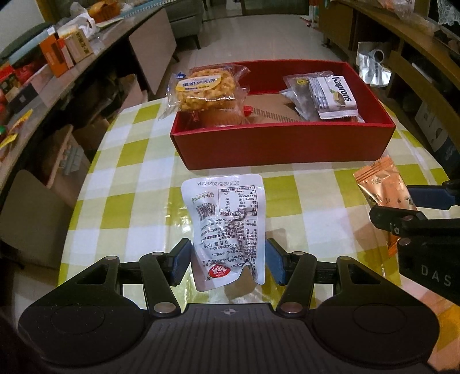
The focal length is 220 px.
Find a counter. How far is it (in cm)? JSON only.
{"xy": [138, 173], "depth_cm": 31.0}
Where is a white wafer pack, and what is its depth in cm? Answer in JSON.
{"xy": [335, 96], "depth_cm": 24.5}
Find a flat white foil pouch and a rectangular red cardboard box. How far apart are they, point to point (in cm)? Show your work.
Flat white foil pouch: at (227, 221), depth ≈ 15.2 cm
Rectangular red cardboard box: at (282, 144), depth ≈ 24.5 cm
Gap in the image plane ≈ 10.1 cm
Depth gap = 24.5 - 15.2 = 9.3 cm
Straight-line distance = sqrt(gap in the image plane^2 + depth gap^2) = sqrt(10.1^2 + 9.3^2) = 13.7 cm
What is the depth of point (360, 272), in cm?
7.8
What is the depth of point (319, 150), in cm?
25.0
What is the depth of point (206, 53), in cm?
111.3
